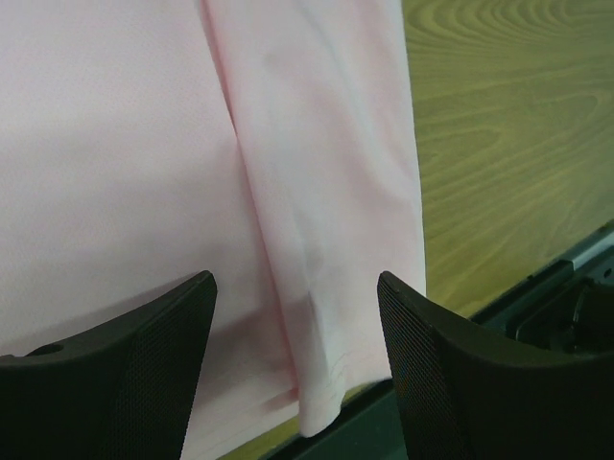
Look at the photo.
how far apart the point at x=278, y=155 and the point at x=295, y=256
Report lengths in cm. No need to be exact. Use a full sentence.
In the real scene, the point at x=278, y=155 and the point at x=295, y=256 are separated by 4 cm, point to point.
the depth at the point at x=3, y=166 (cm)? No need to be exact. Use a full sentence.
The point at x=3, y=166 has a depth from the camera of 11 cm.
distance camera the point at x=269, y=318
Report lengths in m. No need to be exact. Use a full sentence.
In this image, the depth of the point at x=269, y=318 is roughly 0.17 m.
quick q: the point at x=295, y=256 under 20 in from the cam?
Yes
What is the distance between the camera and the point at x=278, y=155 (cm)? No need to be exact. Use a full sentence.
The point at x=278, y=155 has a depth from the camera of 16 cm.
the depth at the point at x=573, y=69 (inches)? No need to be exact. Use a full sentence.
The distance from the camera to the point at x=573, y=69 is 12 in.
